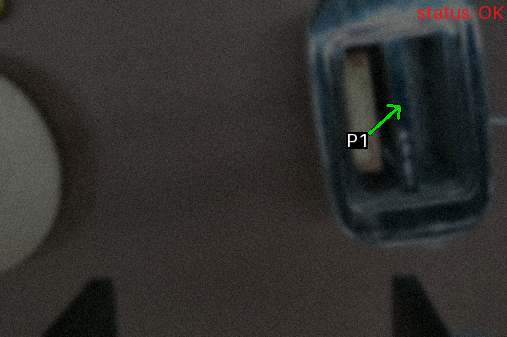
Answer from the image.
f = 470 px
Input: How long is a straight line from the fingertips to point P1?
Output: 11.5 in
